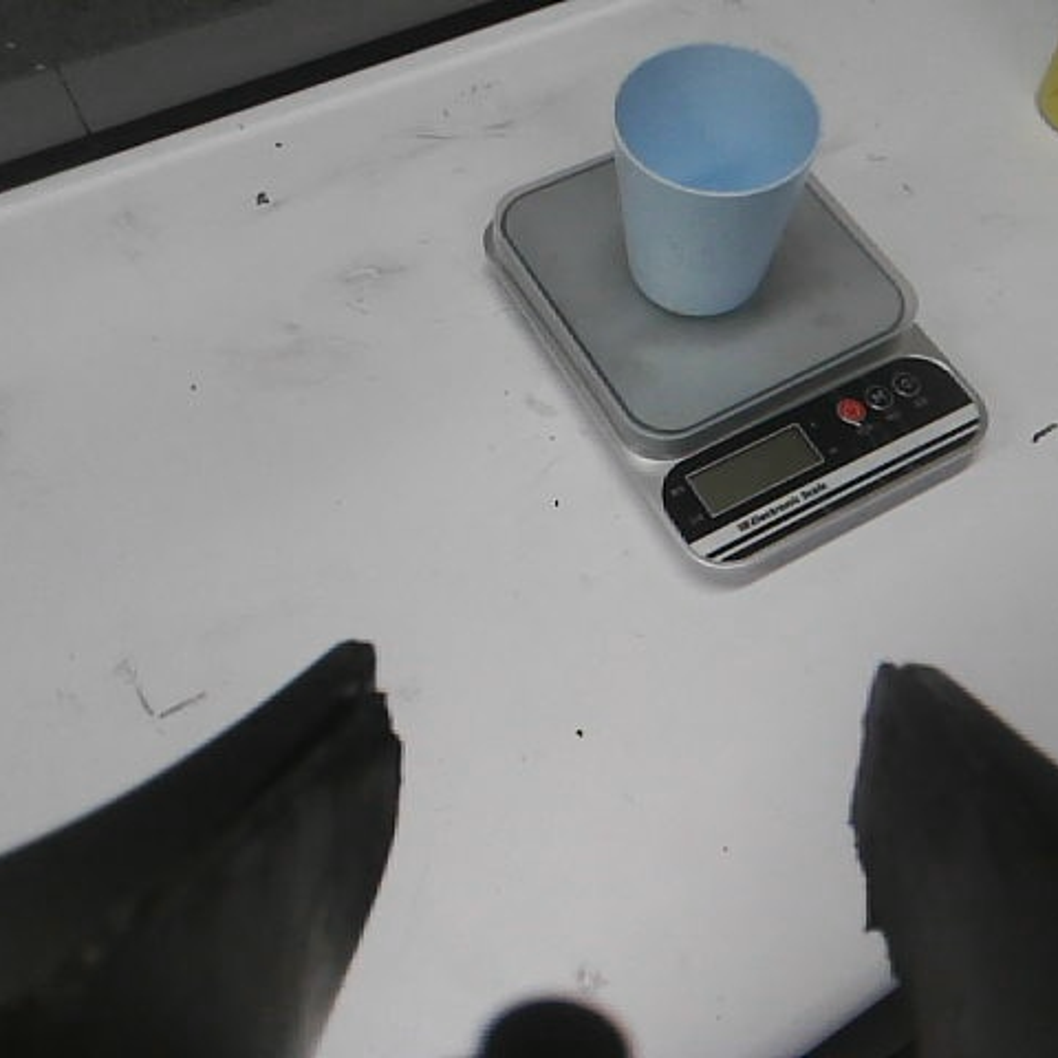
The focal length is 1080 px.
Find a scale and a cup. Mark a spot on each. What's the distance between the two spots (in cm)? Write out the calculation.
Scale: at (770, 424), depth ≈ 44.1 cm
Cup: at (717, 120), depth ≈ 41.5 cm
Difference in the image plane ≈ 11.7 cm
Depth difference = 44.1 - 41.5 = 2.6 cm
Distance = √(difference in the image plane² + depth difference²) = √(11.7² + 2.6²) = 12.0 cm
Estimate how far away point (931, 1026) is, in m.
0.099
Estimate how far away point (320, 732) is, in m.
0.096
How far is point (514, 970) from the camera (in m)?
0.352
